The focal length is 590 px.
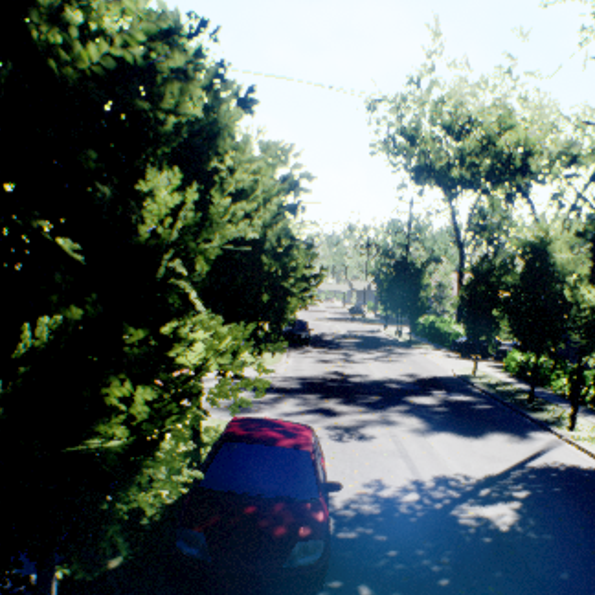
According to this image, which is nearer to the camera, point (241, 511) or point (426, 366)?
point (241, 511)

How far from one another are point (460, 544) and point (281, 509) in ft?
11.0

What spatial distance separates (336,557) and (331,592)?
1.03 meters

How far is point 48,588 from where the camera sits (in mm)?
4808

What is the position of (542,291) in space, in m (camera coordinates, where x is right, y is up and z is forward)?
(8.81, 0.25, 20.32)

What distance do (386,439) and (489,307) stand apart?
604 inches

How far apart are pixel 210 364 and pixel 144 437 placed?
0.74 m

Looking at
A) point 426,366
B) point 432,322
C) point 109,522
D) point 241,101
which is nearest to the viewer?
point 109,522

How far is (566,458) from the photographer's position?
46.4 ft

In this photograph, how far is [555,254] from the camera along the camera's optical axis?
69.2 feet

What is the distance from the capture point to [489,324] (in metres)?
28.1

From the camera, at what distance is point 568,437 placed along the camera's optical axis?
16.0 m

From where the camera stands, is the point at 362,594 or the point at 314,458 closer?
the point at 362,594

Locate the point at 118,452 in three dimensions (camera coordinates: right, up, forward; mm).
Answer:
(-1171, -1053, 4035)

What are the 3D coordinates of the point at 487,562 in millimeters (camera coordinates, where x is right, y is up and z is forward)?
(2826, -3964, 7992)

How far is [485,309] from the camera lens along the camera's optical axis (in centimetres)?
2896

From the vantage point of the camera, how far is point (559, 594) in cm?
705

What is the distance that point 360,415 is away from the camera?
1808 centimetres

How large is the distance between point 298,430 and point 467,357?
31.0 m

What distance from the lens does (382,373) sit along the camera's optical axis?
28.4 m

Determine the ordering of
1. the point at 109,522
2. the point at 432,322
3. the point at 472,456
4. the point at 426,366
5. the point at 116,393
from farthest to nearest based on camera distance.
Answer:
the point at 432,322
the point at 426,366
the point at 472,456
the point at 109,522
the point at 116,393

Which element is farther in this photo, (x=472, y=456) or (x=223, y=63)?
(x=472, y=456)

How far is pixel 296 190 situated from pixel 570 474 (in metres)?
8.87
